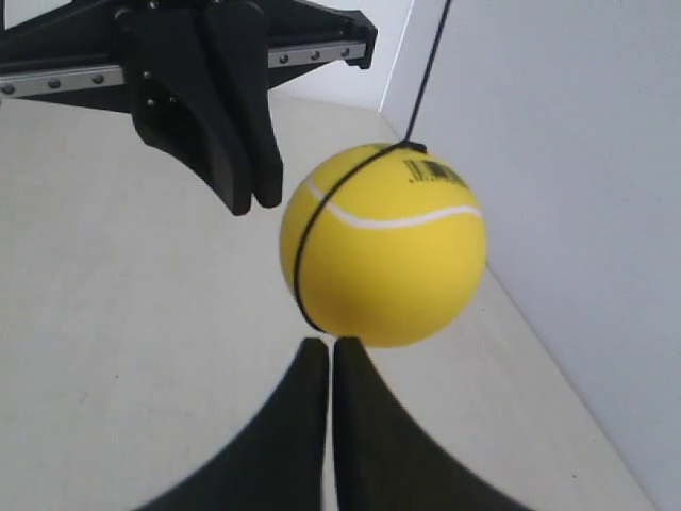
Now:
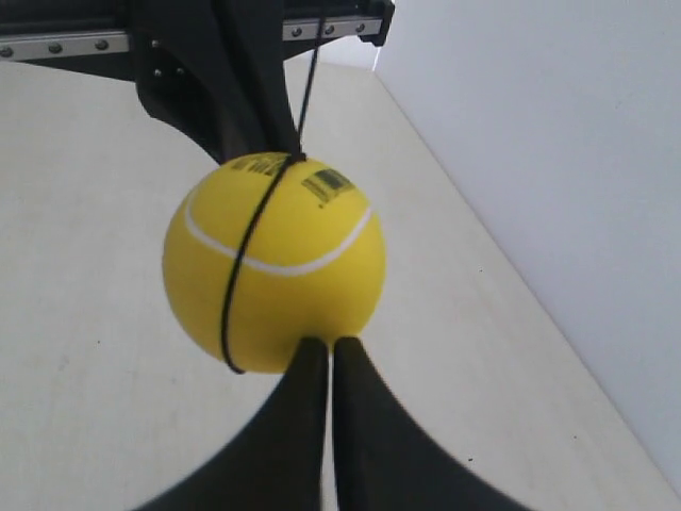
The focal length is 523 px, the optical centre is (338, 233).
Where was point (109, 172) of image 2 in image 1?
[127, 211]
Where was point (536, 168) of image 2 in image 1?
[535, 211]
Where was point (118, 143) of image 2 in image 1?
[136, 182]
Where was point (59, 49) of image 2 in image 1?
moved
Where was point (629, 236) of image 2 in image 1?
[623, 279]
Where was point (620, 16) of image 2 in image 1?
[612, 71]
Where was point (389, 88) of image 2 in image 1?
[394, 129]
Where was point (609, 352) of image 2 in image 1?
[607, 392]
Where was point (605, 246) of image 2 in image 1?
[602, 288]
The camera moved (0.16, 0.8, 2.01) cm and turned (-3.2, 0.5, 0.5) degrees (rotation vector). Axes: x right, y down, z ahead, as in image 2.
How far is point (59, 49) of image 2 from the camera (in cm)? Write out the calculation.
Match in image 1: it moved, so can't triangulate
Estimated depth ≈ 16.7 cm
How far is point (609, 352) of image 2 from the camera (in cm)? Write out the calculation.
Match in image 1: (607, 392)
Lens distortion: small
Without the rotation = (607, 392) rotated by (3.2, -0.5, -0.5) degrees = (598, 358)
Disparity in x = 598 - 609 = -11 px
Pixels from centre = 598 - 338 = 260 px
Depth = (focal length · move right - pixels from centre · move ahead) / disparity = (523 · 0.16 - 260 · 2.01) / (-11) = (83.68 - 522.6) / (-11) = -438.92 / (-11) = 39.9 cm
